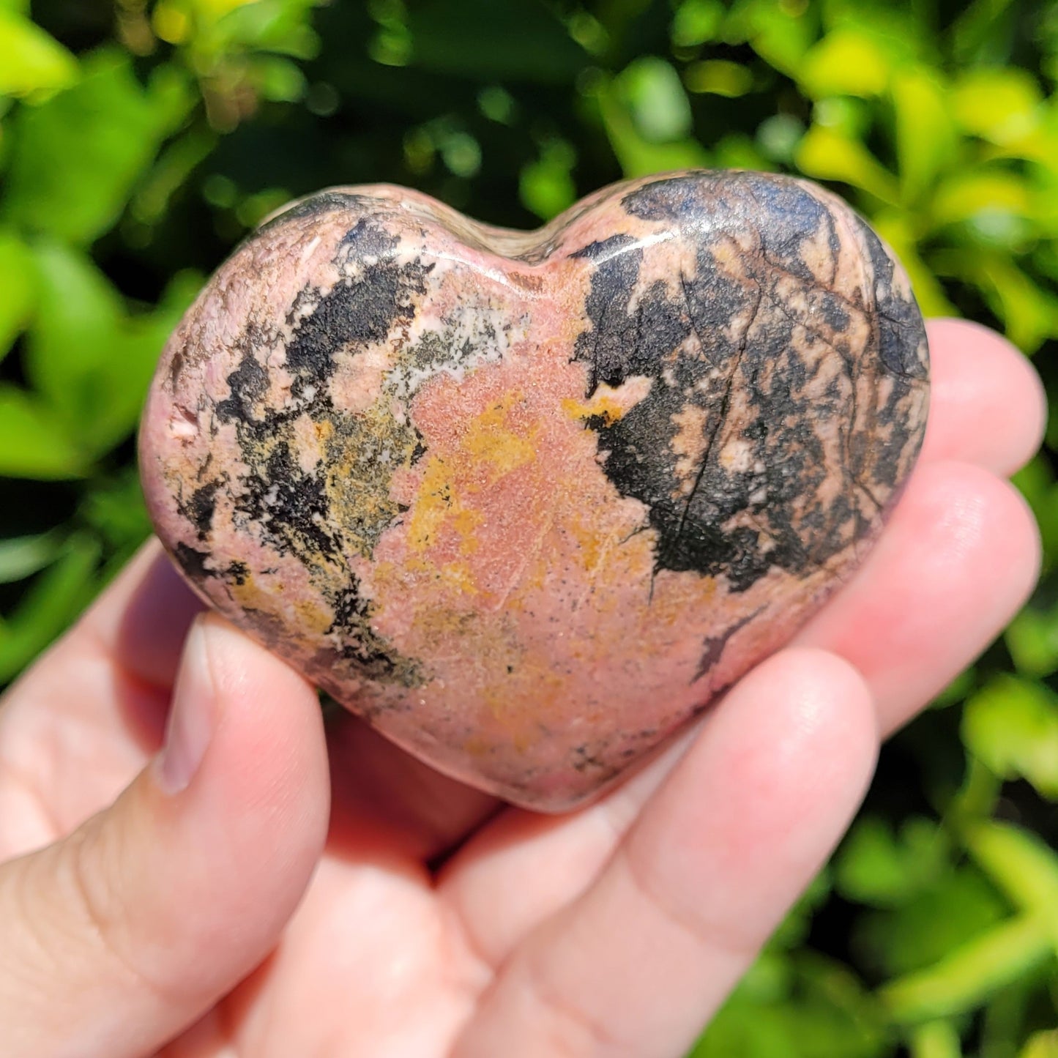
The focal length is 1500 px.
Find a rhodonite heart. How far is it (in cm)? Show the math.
Location: (537, 457)
Endpoints: (157, 520), (924, 394)
Apparent size = sqrt((924 - 157)^2 + (520 - 394)^2) = 777 px
Real size ≈ 6.8 cm
Depth = focal length * real size / apparent size = 1500 * 6.8 / 777 = 13.1 cm
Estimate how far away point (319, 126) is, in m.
0.166
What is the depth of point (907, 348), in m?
0.136
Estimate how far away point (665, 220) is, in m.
0.129
